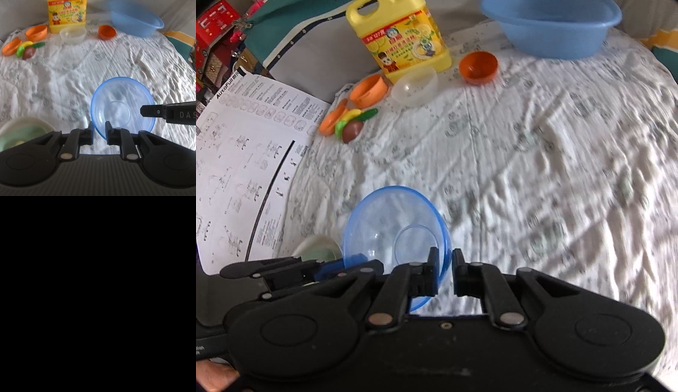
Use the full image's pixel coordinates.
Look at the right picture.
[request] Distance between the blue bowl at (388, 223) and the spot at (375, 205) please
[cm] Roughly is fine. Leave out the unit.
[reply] 2
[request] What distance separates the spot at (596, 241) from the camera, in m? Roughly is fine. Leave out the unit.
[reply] 0.18
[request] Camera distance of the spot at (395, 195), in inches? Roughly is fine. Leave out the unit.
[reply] 7
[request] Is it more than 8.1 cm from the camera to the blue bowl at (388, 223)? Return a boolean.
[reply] true
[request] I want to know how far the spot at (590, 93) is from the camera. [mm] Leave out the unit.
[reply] 252
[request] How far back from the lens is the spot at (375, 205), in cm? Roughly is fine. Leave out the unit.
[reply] 18
